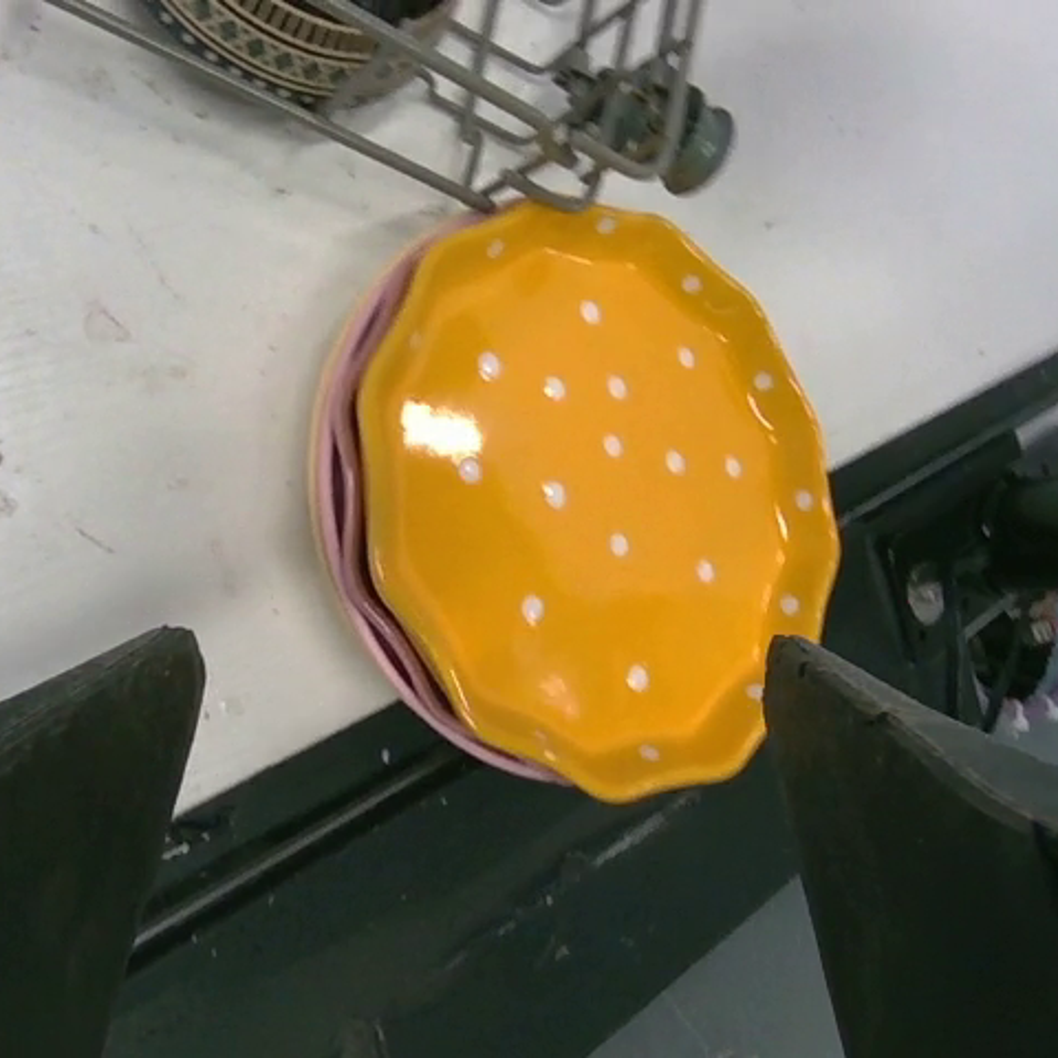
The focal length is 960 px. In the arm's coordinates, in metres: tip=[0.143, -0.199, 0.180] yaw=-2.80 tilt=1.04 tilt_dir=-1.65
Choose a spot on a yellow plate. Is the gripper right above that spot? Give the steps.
Yellow plate: at (605, 549)
Spot straight below the gripper: (186, 604)
Gap right in the image ≈ 0.122 m
Gap up in the image ≈ 0.017 m
Image right, in the arm's axes = (cos(yaw), sin(yaw)) = (cos(-2.80), sin(-2.80)) = (-0.942, -0.335)
Image up, in the arm's axes = (-sin(yaw), cos(yaw)) = (0.335, -0.942)
Move = gap right · image right + gap up · image up = 0.122 · (-0.942, -0.335) + 0.017 · (0.335, -0.942) = (-0.109, -0.057) m
Goal = tip + move = (0.143, -0.199) + (-0.109, -0.057) = (0.034, -0.256) m
Distance to move = √((-0.109)² + (-0.057)²) = 0.123 m
Lined up (within 0.02 m)? 0.123 ≥ 0.02, so no
